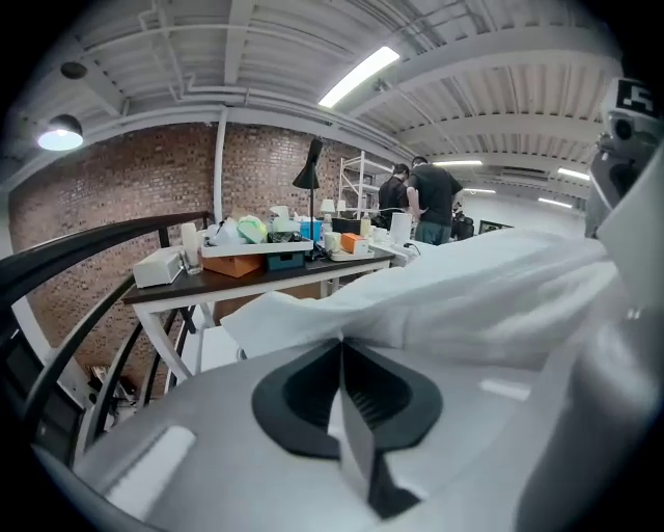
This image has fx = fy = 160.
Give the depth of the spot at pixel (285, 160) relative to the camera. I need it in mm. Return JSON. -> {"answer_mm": 2289}
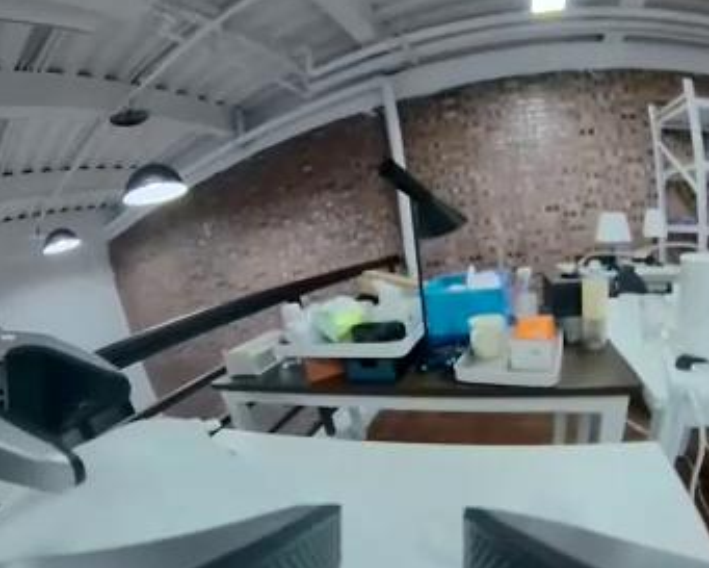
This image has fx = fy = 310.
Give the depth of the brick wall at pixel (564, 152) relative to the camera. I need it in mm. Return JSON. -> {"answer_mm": 2177}
